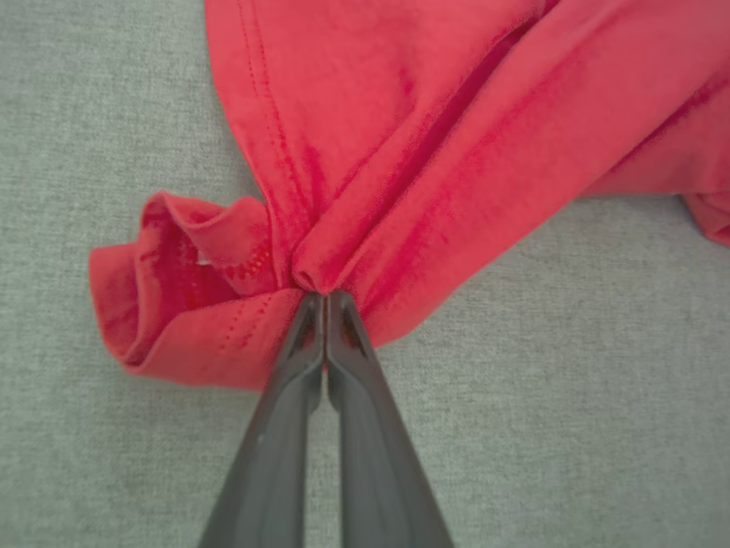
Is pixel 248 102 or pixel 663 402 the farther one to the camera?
pixel 663 402

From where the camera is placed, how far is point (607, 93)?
4.51 inches

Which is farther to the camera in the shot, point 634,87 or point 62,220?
point 634,87

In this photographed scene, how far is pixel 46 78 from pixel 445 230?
135 mm

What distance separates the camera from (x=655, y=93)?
0.383ft

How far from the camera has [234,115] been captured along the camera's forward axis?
0.11 metres

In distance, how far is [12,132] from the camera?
9.6cm

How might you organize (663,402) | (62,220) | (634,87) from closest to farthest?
(62,220) < (634,87) < (663,402)

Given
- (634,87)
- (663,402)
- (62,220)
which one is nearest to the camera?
(62,220)

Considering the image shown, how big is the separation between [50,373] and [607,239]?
0.612ft

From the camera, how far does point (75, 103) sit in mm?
103

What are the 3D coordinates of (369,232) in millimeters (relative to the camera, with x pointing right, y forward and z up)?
(1, 104, 12)

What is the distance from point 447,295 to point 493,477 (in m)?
0.06

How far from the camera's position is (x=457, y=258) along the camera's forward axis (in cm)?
10.9

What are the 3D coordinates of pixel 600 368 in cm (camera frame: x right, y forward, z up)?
(7.9, 13.3, -3.2)

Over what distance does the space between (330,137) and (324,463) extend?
0.10 meters

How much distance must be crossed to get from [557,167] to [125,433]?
0.468 ft

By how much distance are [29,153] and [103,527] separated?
108 millimetres

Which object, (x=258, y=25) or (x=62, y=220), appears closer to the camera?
(x=62, y=220)

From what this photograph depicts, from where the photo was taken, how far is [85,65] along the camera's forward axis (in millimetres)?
107

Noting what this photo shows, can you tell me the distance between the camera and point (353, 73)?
0.13m

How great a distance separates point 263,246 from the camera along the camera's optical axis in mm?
96

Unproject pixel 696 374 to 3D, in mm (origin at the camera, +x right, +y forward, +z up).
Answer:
(122, 146, -37)
